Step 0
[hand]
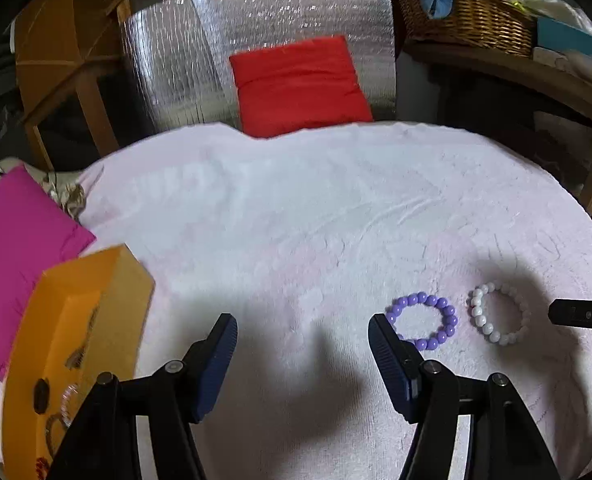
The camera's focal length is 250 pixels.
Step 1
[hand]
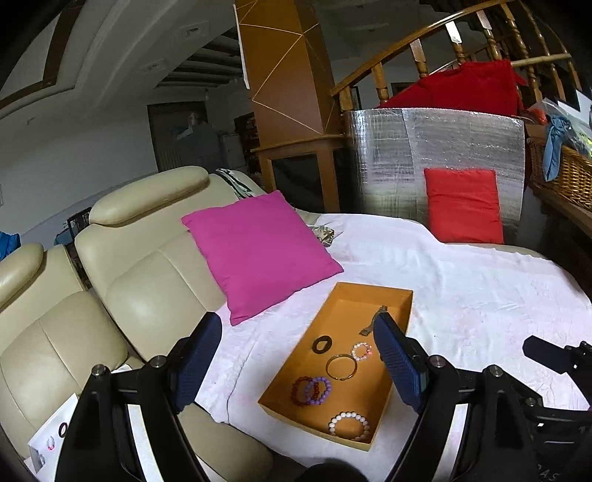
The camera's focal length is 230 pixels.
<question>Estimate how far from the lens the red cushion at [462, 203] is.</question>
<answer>~81.5 cm.</answer>
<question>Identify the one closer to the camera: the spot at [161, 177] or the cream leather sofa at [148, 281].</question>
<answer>The cream leather sofa at [148, 281].</answer>
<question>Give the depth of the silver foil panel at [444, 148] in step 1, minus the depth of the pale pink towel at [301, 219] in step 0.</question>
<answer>57.0 cm.</answer>
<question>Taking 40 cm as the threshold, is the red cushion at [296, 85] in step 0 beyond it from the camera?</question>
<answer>Yes.</answer>
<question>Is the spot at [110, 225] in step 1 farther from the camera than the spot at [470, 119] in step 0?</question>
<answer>No.</answer>
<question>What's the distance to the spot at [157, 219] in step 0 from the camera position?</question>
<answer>~36.5 cm.</answer>
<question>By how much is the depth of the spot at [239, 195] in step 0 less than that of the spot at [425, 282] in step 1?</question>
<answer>22.2 cm.</answer>
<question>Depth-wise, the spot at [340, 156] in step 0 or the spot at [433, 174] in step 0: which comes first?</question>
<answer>The spot at [433, 174] in step 0.</answer>
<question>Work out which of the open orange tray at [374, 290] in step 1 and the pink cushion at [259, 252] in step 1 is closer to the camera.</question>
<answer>The open orange tray.</answer>
